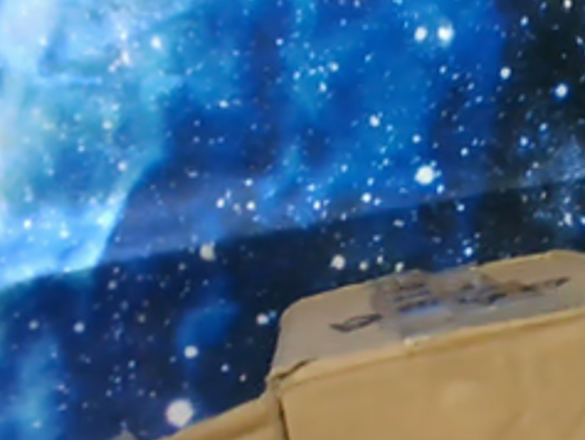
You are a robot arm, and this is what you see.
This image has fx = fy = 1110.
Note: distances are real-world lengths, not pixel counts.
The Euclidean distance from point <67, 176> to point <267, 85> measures 0.07 m.
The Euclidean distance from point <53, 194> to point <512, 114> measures 0.16 m.
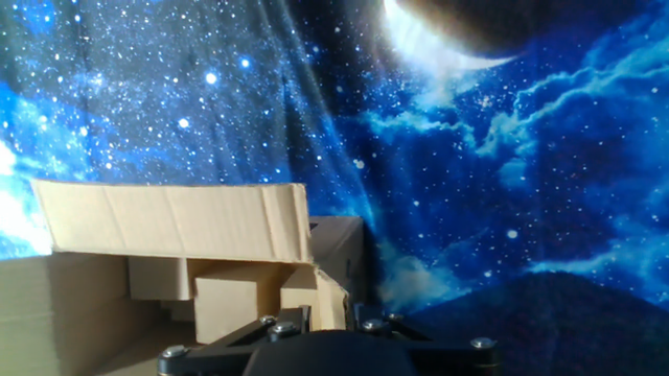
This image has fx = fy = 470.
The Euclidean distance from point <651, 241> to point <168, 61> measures 0.45 m.
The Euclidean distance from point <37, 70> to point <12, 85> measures 0.04 m.
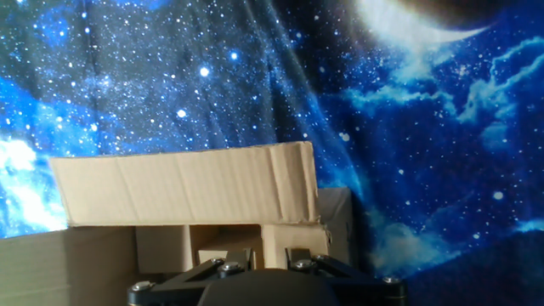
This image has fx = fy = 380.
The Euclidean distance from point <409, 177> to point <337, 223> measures 0.12 m.
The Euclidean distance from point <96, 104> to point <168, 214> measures 0.25 m.
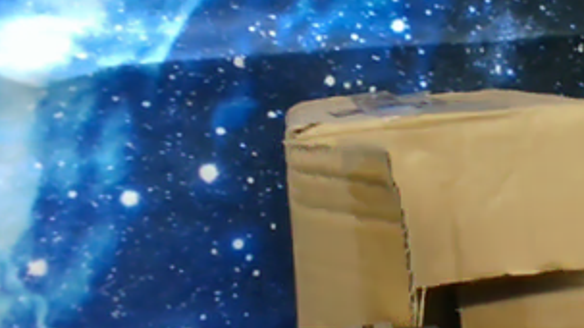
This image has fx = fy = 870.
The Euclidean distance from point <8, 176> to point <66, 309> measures 0.07 m.
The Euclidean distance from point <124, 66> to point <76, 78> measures 0.02 m.
